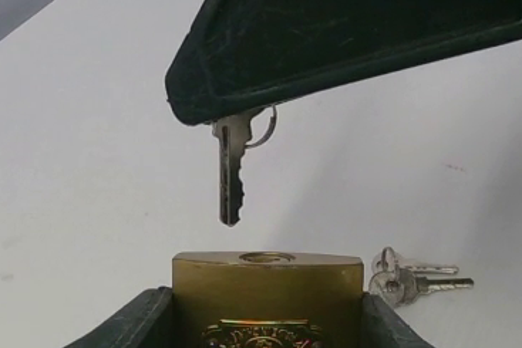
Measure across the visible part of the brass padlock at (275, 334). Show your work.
Physical size ≈ 4.5 cm
Edge pixels: (177, 334), (359, 334)
Size in pixels = 359 - 177 = 182 px
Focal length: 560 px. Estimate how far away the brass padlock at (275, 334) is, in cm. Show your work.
Distance from the camera = focal length · physical size / size in pixels = 560 · 4.5 / 182 = 13.8 cm
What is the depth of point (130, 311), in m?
0.124
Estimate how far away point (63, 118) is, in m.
0.453
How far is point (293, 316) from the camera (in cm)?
13.4
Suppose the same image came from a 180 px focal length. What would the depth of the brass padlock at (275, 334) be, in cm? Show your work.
Distance from the camera = focal length · physical size / size in pixels = 180 · 4.5 / 182 = 4.5 cm
